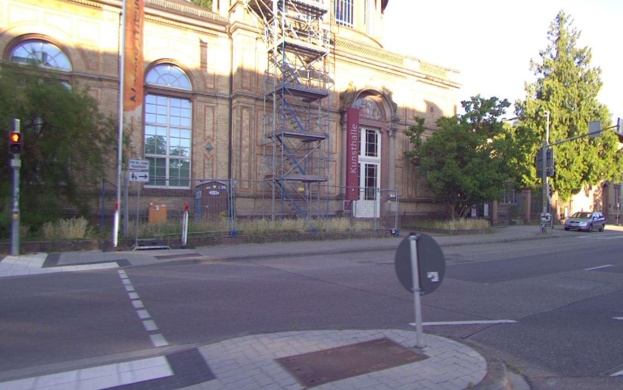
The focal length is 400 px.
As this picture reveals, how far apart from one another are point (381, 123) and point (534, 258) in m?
14.4

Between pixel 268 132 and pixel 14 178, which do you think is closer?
pixel 14 178

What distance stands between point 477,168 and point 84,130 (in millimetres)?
21807

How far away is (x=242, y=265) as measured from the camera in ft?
33.3

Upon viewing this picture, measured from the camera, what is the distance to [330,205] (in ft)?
73.2

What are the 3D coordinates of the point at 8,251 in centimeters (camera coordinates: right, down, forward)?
(-813, 147, 1096)

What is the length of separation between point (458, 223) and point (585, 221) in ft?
44.6

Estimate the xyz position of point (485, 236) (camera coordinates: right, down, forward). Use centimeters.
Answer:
(862, 196, 1942)

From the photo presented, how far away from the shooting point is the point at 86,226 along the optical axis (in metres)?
14.1

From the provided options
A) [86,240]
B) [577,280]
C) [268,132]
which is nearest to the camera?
[577,280]

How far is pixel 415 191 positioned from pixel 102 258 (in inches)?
783

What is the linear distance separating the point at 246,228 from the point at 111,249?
15.4ft

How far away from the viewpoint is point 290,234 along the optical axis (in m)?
15.8

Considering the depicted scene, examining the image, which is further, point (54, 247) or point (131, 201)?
point (131, 201)

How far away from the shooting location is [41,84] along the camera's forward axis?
1180 cm

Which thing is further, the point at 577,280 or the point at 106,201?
the point at 106,201

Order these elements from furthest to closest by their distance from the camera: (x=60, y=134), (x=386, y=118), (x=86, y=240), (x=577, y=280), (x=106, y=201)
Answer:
(x=386, y=118)
(x=106, y=201)
(x=60, y=134)
(x=86, y=240)
(x=577, y=280)

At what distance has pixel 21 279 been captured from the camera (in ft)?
26.2

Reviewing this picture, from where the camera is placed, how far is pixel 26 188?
13057 millimetres

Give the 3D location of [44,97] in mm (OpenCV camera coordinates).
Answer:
(-7770, -2716, 11929)

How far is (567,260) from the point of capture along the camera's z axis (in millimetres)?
11302

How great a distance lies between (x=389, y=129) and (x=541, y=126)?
21.2 m

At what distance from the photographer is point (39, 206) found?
1268 cm
